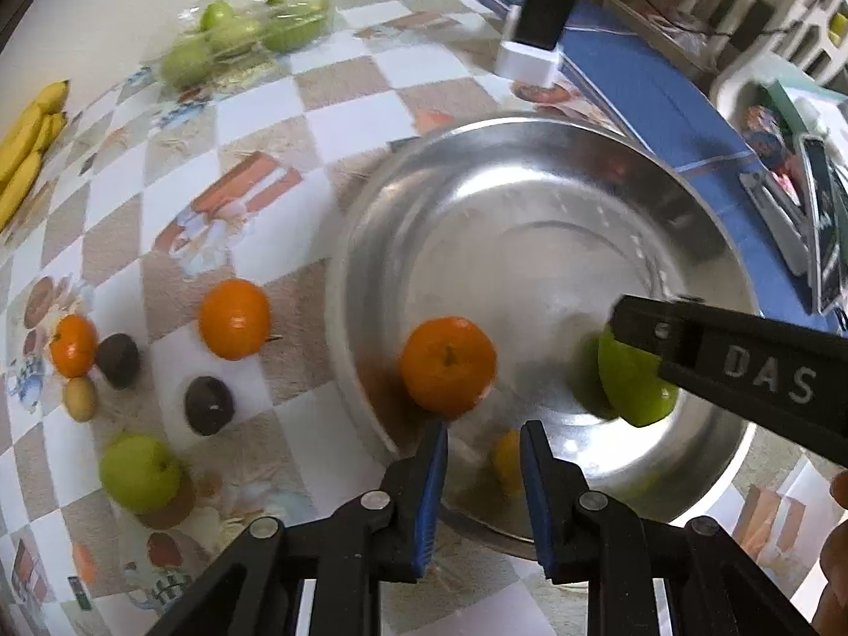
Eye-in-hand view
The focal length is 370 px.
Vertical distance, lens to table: 16.9 cm.
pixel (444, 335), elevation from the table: 3.2 cm.
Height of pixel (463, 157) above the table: 2.0 cm.
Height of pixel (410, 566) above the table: 9.5 cm.
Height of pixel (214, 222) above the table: 0.0 cm.
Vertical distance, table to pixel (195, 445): 0.0 cm.
